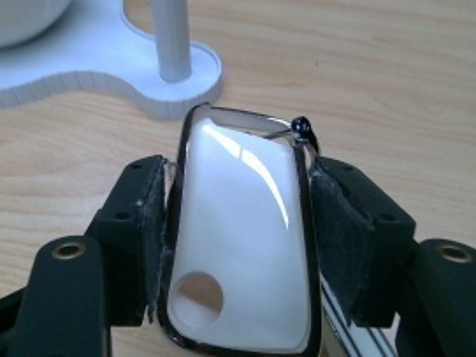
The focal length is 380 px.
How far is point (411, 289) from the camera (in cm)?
6.9
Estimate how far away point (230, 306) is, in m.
0.08
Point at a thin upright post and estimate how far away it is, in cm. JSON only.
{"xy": [165, 16], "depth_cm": 20.4}
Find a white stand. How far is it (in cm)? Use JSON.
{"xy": [53, 60], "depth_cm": 25.2}
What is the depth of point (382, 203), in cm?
7.7
